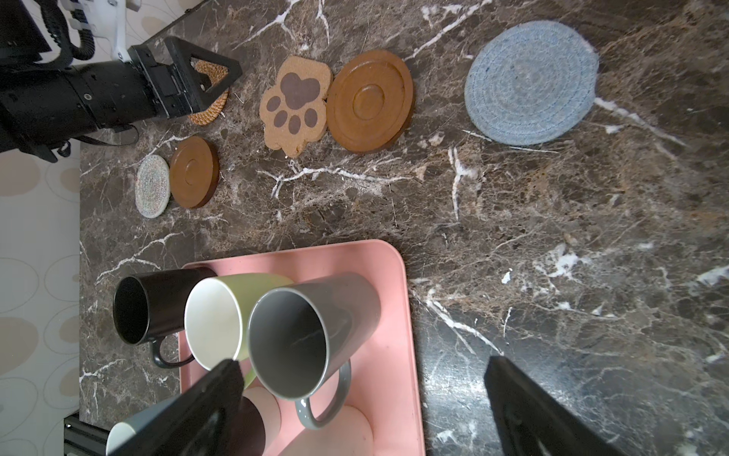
The range from the camera to the spot at (523,414) is 7 cm.
Going straight from the spot at (258,98) to the spot at (60,314) covers 68 cm.
Relative to the camera, the spot at (60,314) sits at a depth of 58 cm.
The distance from the camera to the spot at (248,125) is 38 cm.
